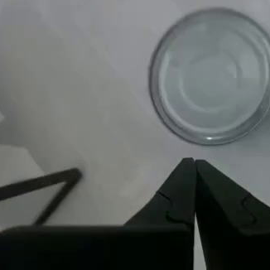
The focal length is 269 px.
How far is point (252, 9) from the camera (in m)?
0.186
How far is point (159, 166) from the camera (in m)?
0.229
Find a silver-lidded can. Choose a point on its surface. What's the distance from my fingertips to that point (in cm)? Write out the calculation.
Where the fingertips would meet: pixel (197, 168), depth ≈ 10.9 cm
Silver-lidded can: pixel (213, 76), depth ≈ 16.9 cm
Ahead = object depth - fingertip depth = 16.9 - 10.9 = 6.0 cm
Right of the fingertips ≈ 1.6 cm
Down from the fingertips ≈ -4.8 cm
Distance = sqrt(ahead^2 + right^2 + down^2) = sqrt(6.0^2 + 1.6^2 + (-4.8)^2) = 7.8 cm
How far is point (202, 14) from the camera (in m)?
0.170
